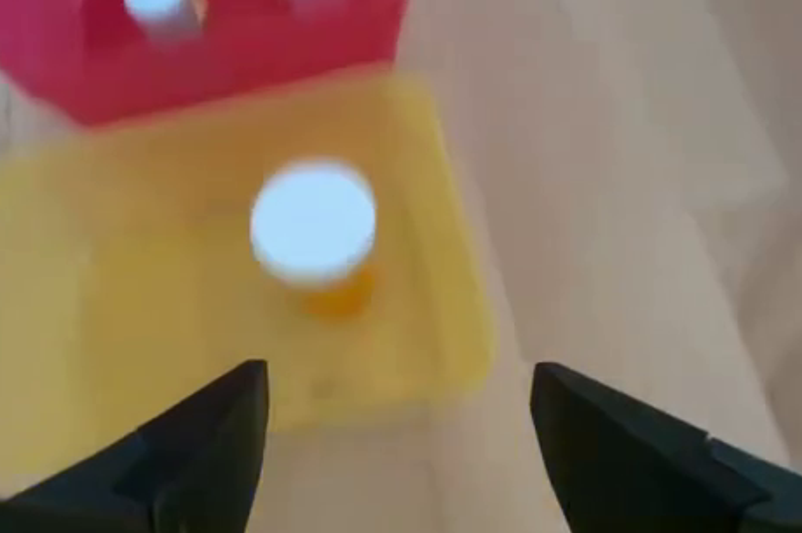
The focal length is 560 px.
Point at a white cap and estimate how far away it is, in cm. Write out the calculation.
Position in the image: (314, 220)
Endpoints: (251, 223), (375, 223)
Apparent size = 375 - 251 = 124 px
Physical size: about 4.4 cm
Distance from the camera = focal length * physical size / apparent size = 560 * 4.4 / 124 = 19.9 cm
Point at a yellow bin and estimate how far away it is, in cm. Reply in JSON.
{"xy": [124, 298], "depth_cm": 26.9}
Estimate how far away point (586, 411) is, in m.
0.086
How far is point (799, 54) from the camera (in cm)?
28.0
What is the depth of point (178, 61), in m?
0.242
